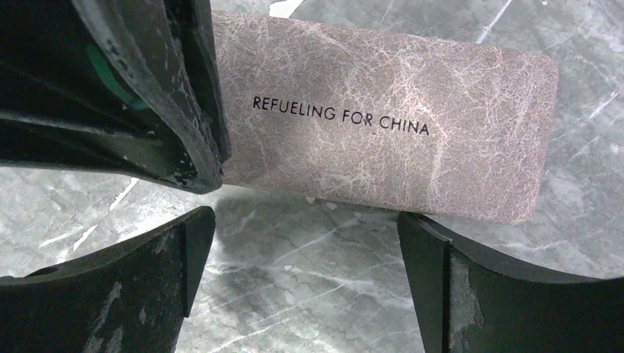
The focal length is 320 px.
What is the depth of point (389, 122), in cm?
11.9
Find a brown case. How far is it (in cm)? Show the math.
Position in the image: (382, 119)
Edge pixels: (365, 204), (387, 33)
Size in the image = sqrt((387 - 365)^2 + (204 - 33)^2) = 172 px
Actual size: about 6.4 cm
Distance = focal length * actual size / size in the image = 320 * 6.4 / 172 = 11.9 cm
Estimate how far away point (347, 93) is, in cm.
11.9
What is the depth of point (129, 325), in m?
0.083
